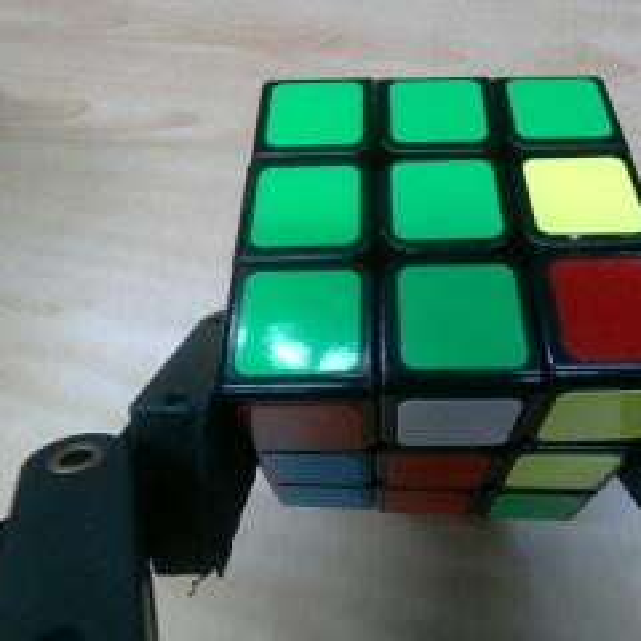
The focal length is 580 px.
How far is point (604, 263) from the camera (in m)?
0.07
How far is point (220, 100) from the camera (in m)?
0.23
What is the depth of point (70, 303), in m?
0.18
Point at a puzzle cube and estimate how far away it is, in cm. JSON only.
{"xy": [463, 345], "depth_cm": 6.6}
